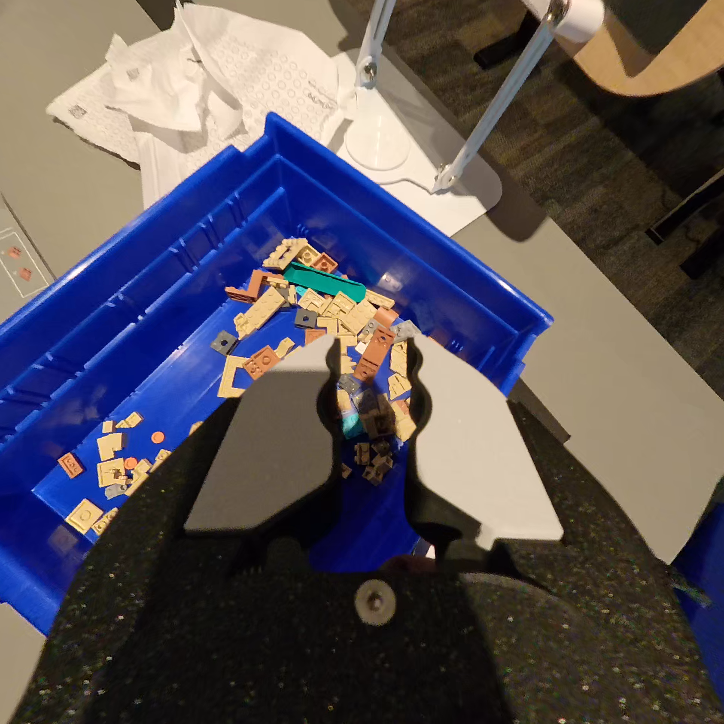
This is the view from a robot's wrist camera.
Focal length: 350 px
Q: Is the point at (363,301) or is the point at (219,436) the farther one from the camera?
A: point at (363,301)
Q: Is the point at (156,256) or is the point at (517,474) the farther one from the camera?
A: point at (156,256)
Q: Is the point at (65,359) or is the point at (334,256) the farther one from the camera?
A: point at (334,256)
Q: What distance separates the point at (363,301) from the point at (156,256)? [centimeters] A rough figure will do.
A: 15
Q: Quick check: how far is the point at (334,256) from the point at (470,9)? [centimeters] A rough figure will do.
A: 203
